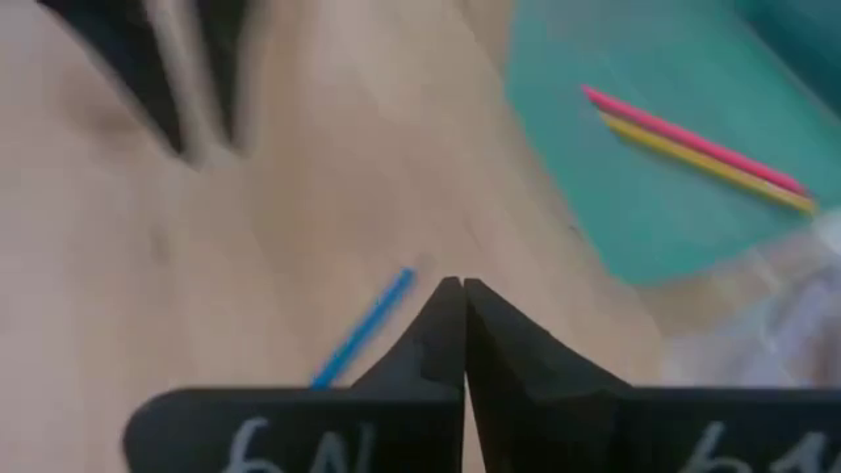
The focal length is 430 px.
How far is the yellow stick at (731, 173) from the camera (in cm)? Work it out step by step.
Physical span ≈ 15.6 cm
Opposite edges: (601, 118), (816, 209)
Apparent span = √((816 - 601)² + (209 - 118)²) = 233 px
Depth = focal length × physical span / apparent span = 430 × 15.6 / 233 = 28.8 cm
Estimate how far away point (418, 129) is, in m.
0.280
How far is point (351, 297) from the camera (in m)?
0.228
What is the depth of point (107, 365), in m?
0.200
